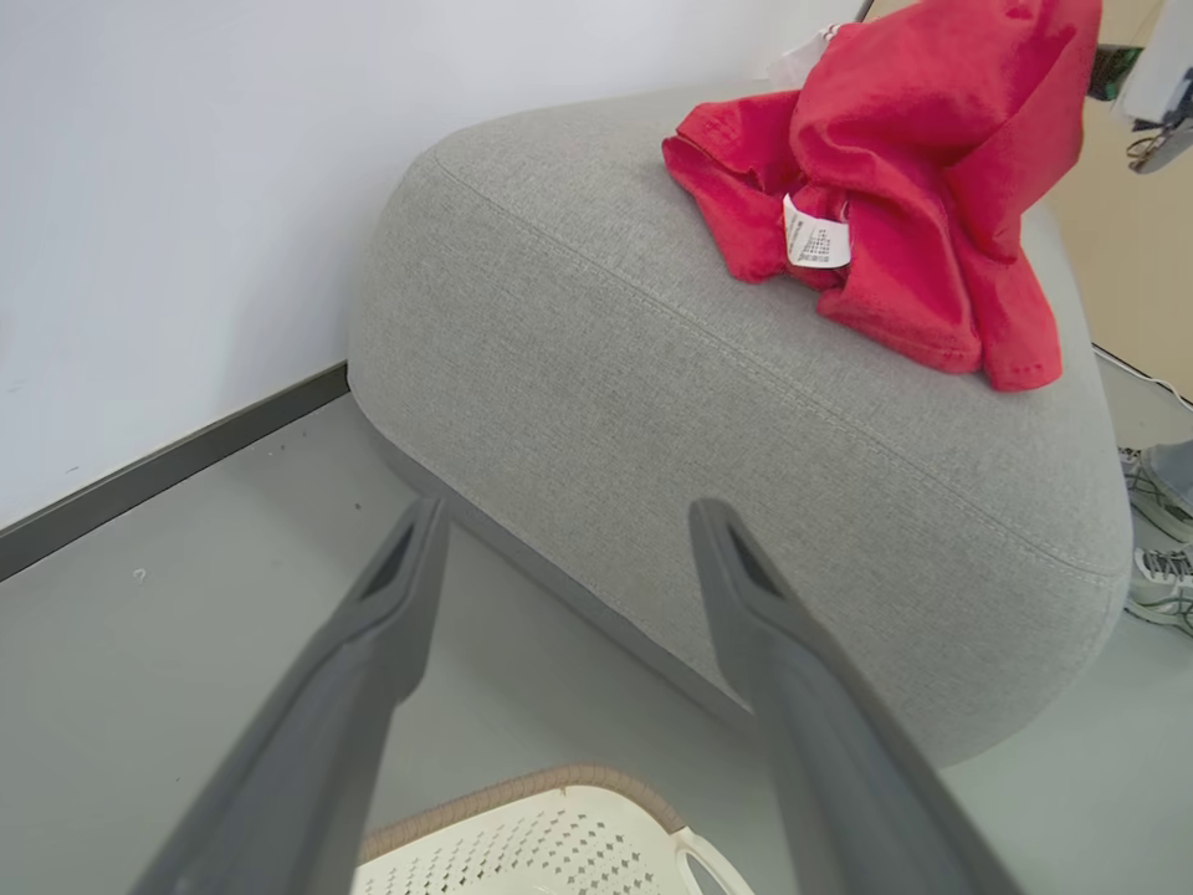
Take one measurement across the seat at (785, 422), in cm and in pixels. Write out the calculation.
Real size ~ 50.4 cm
Opposite edges: (363, 256), (1130, 558)
Size in the image = sqrt((1130 - 363)**2 + (558 - 256)**2) = 824 px
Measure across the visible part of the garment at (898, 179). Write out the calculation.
Real size ~ 21.3 cm
Opposite edges: (663, 153), (1043, 195)
Size in the image = sqrt((1043 - 663)**2 + (195 - 153)**2) = 382 px
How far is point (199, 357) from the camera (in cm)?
47.8
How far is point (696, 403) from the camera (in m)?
0.342
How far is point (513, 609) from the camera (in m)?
0.548
